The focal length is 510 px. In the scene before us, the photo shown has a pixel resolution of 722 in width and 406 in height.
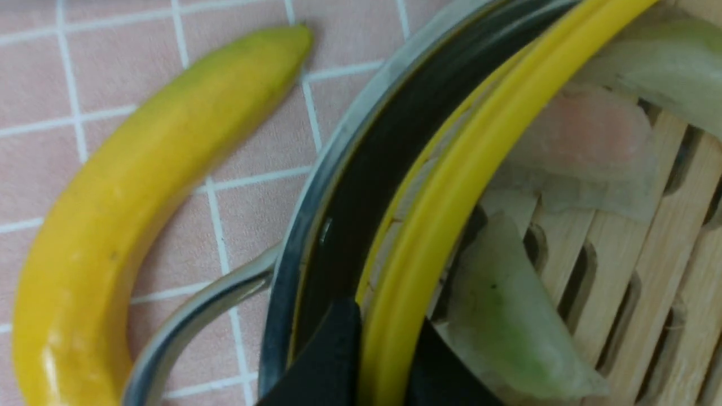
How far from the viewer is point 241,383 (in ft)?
0.599

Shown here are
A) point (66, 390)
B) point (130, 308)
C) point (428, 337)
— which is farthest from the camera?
point (130, 308)

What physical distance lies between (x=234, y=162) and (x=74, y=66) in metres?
0.070

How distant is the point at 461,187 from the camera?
0.084 meters

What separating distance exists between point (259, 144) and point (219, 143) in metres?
0.026

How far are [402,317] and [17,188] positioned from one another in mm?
167

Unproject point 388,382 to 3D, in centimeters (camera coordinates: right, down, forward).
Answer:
(0.4, 2.8, 8.4)

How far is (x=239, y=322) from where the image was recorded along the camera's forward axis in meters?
0.184

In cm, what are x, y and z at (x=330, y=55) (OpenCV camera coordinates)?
(-1.3, -5.9, 19.5)

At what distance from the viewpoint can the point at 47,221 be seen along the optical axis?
6.05 inches

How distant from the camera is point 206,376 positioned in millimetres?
182

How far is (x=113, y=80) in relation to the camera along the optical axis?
0.190m

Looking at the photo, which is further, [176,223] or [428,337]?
[176,223]

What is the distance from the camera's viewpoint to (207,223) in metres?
0.187

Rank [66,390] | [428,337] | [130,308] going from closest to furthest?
[428,337] < [66,390] < [130,308]

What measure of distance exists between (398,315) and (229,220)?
11.8cm

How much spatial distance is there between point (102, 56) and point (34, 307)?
3.76 inches

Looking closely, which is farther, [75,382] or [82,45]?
[82,45]

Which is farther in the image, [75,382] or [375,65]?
[375,65]

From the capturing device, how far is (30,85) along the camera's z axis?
0.618 ft

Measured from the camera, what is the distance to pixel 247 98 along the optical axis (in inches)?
6.46

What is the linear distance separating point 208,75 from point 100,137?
54 mm

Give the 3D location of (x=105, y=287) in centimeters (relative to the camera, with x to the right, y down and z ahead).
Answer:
(-7.9, 2.4, 15.7)
